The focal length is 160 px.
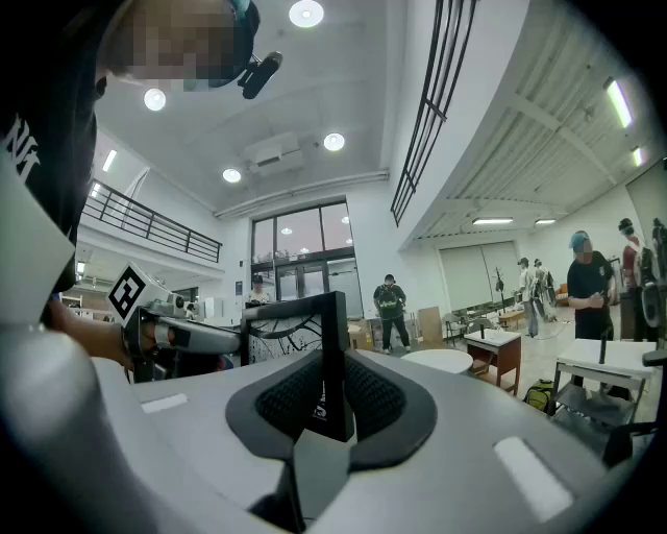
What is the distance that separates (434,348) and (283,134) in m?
6.17

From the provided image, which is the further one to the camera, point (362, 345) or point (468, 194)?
point (362, 345)

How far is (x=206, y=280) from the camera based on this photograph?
187.47 inches

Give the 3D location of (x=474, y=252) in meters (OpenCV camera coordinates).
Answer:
(4.370, -0.562, 3.897)

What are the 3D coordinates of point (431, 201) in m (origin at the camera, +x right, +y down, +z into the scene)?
(1.442, -1.012, 1.977)

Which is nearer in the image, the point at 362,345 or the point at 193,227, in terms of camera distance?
the point at 362,345

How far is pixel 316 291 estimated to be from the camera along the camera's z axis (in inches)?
182.95

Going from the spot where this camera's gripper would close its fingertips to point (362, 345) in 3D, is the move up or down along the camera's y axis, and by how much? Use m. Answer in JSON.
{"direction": "down", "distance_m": 1.554}

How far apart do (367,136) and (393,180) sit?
60.21 inches

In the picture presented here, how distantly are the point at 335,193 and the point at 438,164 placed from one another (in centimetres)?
361.4

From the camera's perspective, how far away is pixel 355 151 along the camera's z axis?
4.14 m

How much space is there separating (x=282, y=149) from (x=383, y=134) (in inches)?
104.35

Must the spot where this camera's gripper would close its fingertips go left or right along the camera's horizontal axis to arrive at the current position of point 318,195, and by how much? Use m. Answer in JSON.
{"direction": "left", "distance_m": 0.468}

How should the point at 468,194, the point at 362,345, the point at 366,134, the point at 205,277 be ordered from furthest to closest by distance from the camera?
the point at 205,277
the point at 366,134
the point at 362,345
the point at 468,194

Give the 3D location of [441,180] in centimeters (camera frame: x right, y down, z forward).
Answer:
(137.9, -114.9, 161.9)

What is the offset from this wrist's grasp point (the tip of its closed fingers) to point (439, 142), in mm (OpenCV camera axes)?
(1309, -1634, 1290)

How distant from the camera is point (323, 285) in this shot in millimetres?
4639

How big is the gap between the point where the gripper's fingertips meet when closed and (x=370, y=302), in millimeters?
4149

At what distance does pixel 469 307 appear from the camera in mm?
3652

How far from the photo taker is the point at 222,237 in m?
5.19

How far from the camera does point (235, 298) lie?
462.0 cm

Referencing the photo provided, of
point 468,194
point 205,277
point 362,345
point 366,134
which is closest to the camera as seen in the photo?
point 468,194

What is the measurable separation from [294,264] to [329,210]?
215.5 cm

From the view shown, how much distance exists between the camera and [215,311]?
4.14 meters

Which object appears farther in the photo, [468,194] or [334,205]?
[334,205]

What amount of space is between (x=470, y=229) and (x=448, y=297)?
6.917ft

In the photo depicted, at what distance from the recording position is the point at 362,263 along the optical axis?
4292 mm
